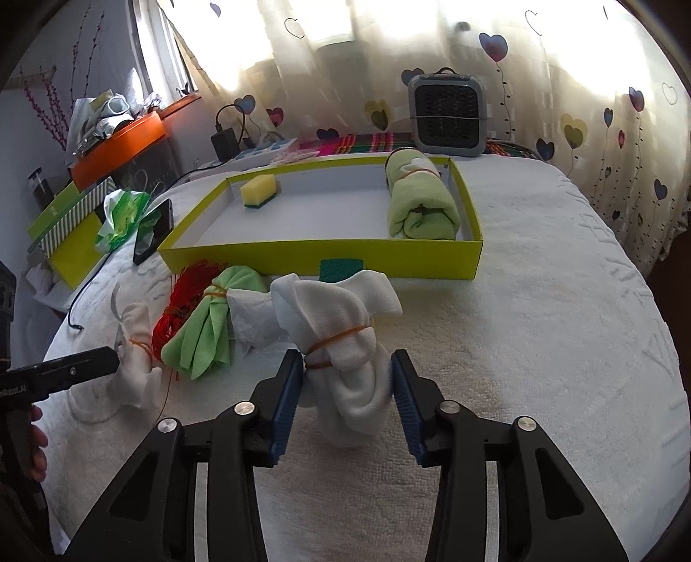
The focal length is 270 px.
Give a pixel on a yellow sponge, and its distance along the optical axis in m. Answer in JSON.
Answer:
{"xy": [259, 191], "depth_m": 0.274}

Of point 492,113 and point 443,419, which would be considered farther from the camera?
point 492,113

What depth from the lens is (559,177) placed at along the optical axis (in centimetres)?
24.9

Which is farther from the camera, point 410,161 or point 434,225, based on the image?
point 410,161

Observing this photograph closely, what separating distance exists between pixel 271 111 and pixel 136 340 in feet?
1.766

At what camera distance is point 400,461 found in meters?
0.104

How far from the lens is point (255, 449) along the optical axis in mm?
63

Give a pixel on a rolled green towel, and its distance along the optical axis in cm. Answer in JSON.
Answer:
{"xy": [421, 203], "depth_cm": 16.7}

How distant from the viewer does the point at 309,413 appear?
129mm

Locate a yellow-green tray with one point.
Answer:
[328,258]

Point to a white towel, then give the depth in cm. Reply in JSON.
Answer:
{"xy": [540, 346], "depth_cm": 12.5}

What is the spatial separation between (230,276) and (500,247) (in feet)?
0.686

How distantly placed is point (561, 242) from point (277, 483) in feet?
0.916

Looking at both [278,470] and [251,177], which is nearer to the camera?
[278,470]

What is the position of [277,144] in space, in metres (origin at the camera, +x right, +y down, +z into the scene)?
(-0.135, -0.296, 0.471)

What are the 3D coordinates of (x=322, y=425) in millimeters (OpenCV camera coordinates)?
(-9, 59, 106)

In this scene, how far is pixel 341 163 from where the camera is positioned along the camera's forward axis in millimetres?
269

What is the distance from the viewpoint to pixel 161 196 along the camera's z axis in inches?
16.93

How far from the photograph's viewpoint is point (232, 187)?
12.18 inches

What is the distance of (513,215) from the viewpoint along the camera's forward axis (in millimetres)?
211

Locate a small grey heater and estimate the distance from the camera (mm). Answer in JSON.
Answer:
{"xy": [447, 113], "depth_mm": 300}

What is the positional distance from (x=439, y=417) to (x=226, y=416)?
0.066 metres
